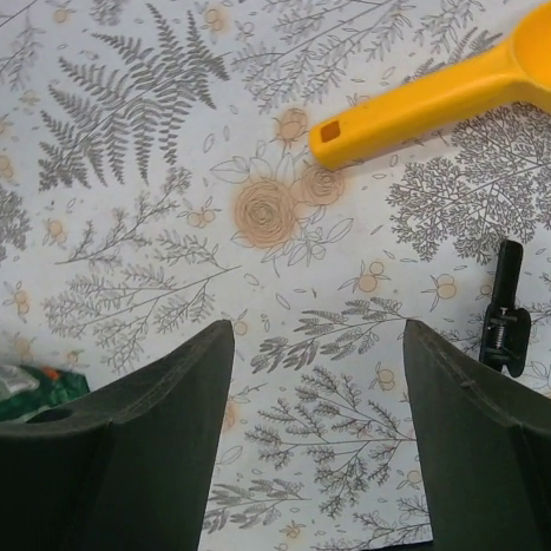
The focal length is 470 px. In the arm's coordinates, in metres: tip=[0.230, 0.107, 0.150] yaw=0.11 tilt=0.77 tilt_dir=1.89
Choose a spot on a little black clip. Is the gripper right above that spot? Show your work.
Little black clip: at (505, 321)
Where the gripper would land: (368, 277)
Gap right in the picture ≈ 0.076 m
Gap up in the picture ≈ -0.017 m
Picture right, in the arm's axes = (cos(yaw), sin(yaw)) = (cos(0.11), sin(0.11)) = (0.994, 0.110)
Picture up, in the arm's axes = (-sin(yaw), cos(yaw)) = (-0.110, 0.994)
Move = gap right × picture right + gap up × picture up = 0.076 × (0.994, 0.110) + (-0.017) × (-0.110, 0.994) = (0.077, -0.009) m
Goal = tip + move = (0.230, 0.107) + (0.077, -0.009) = (0.307, 0.098) m
Length of the move = √(0.077² + (-0.009)²) = 0.078 m
Lined up (within 0.02 m)? 0.078 ≥ 0.02, so no
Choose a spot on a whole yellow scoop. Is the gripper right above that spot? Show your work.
Whole yellow scoop: at (499, 61)
Where the gripper would land: (368, 277)
Gap right in the picture ≈ 0.067 m
Gap up in the picture ≈ 0.111 m
Picture right, in the arm's axes = (cos(yaw), sin(yaw)) = (cos(0.11), sin(0.11)) = (0.994, 0.110)
Picture up, in the arm's axes = (-sin(yaw), cos(yaw)) = (-0.110, 0.994)
Move = gap right × picture right + gap up × picture up = 0.067 × (0.994, 0.110) + 0.111 × (-0.110, 0.994) = (0.054, 0.118) m
Goal = tip + move = (0.230, 0.107) + (0.054, 0.118) = (0.284, 0.225) m
Length of the move = √(0.054² + 0.118²) = 0.130 m
Lined up (within 0.02 m)? 0.130 ≥ 0.02, so no
